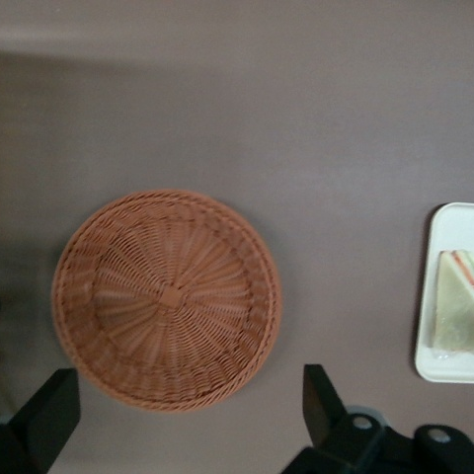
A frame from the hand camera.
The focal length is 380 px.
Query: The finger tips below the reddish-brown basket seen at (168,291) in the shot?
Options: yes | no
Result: yes
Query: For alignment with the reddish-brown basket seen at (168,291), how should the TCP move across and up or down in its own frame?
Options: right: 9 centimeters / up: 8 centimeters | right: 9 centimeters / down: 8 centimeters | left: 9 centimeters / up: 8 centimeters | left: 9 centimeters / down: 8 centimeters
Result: left: 9 centimeters / down: 8 centimeters
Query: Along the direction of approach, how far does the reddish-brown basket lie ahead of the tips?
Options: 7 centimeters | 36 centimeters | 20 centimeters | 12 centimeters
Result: 36 centimeters
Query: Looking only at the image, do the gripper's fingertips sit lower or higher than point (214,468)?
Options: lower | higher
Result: higher
